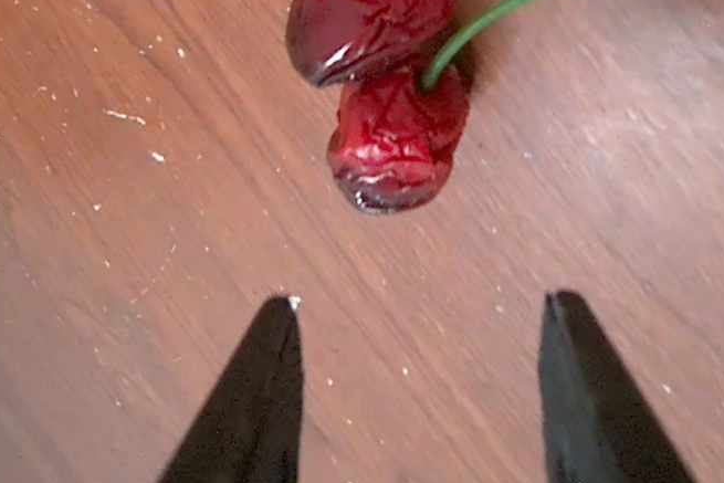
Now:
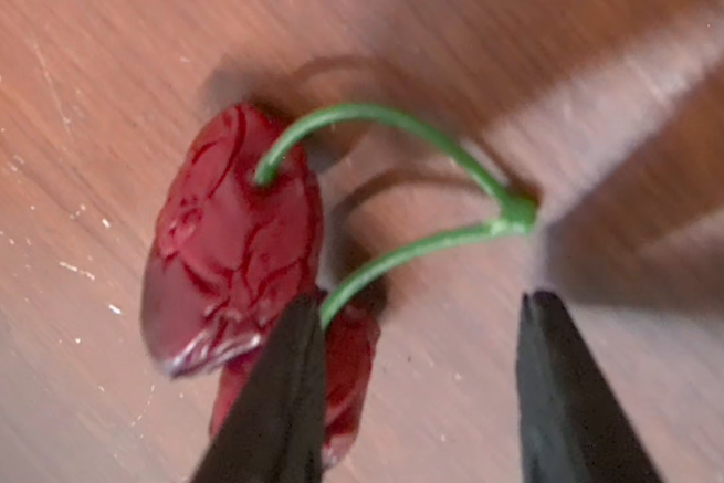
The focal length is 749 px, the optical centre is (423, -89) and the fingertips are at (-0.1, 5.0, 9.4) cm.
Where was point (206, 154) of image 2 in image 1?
out of view
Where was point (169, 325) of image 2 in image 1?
[325, 35]
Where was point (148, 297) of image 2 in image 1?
[300, 16]
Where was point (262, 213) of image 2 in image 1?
out of view
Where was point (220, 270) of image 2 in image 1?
out of view
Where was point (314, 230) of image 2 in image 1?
out of view
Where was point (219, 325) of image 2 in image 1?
[379, 25]
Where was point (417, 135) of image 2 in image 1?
out of view
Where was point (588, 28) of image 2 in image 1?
out of view
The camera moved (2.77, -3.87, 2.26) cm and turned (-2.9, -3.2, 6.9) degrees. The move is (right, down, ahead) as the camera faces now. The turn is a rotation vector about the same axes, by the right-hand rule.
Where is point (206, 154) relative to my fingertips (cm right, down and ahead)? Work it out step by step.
Match in image 1: out of view, so can't triangulate
Estimated depth ~ 11.0 cm
Right of the camera ~ -3.2 cm
Down from the camera ~ 3.3 cm
Offset = (right, down, depth) - fingertips = (-3.2, 3.3, 11.0) - (-0.1, 5.0, 9.4) = (-3.1, -1.7, 1.6) cm
Between the fingers? no
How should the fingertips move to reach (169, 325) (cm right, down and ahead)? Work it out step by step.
Match in image 1: (325, 35)
Lens distortion: small
Without the rotation = (325, 35) rotated by (2.9, 3.2, -6.9) degrees = (381, 4)
Shift in y = 4 - 325 = -321 px
Pixels from centre = 4 - (-89) = 93 px
Depth = (focal length * move down - pixels from centre * move ahead) / shift = (749 * (-3.87) - 93 * 2.26) / (-321) = (-2898.63 - 210.18) / (-321) = -3108.81 / (-321) = 9.7 cm
Right of the camera ~ -3.3 cm
Down from the camera ~ 5.0 cm
Offset = (right, down, depth) - fingertips = (-3.3, 5.0, 9.7) - (-0.1, 5.0, 9.4) = (-3.2, 0.0, 0.3) cm
Between the fingers? maybe
